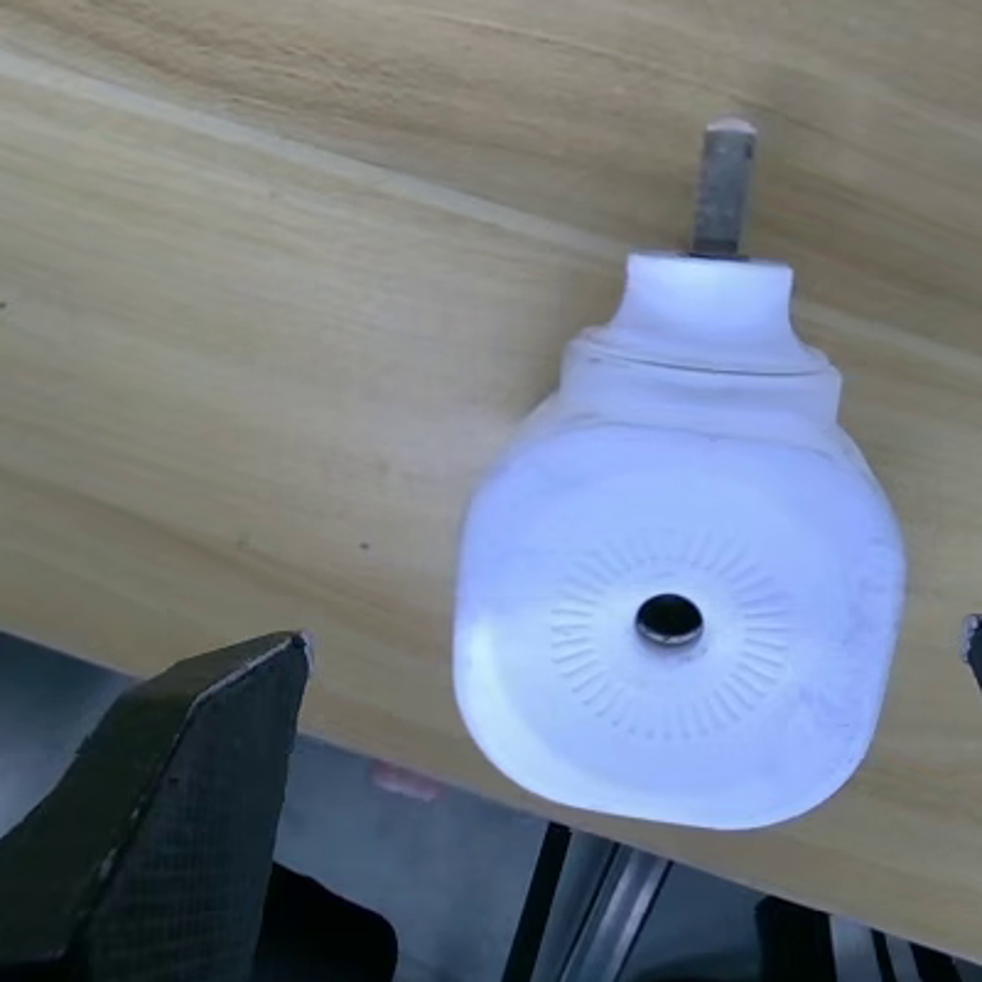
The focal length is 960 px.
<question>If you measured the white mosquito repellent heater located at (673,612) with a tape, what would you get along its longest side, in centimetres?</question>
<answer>9.3 cm.</answer>
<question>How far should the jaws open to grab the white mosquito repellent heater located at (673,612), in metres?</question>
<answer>0.043 m.</answer>
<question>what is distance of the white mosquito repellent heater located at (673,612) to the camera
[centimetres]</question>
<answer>11.6 cm.</answer>
